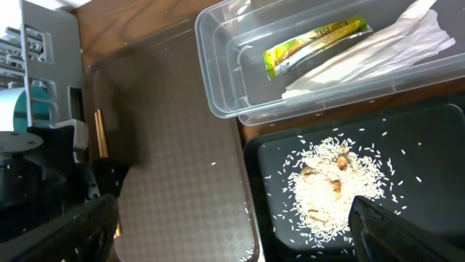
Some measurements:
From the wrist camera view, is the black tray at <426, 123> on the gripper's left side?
Nope.
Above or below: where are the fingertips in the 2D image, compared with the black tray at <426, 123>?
Below.
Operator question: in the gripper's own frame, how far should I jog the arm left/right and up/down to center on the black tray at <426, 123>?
Right 0.232 meters; down 0.037 meters.
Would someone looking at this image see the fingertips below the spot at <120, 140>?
Yep.
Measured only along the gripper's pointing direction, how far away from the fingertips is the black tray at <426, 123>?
About 0.186 meters.
